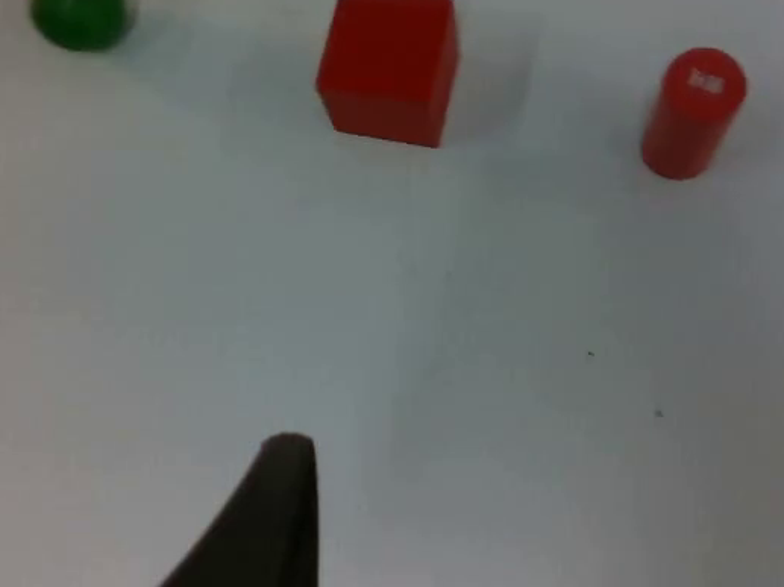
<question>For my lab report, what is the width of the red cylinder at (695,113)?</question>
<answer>0.029 m</answer>
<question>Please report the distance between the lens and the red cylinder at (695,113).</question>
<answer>0.337 m</answer>
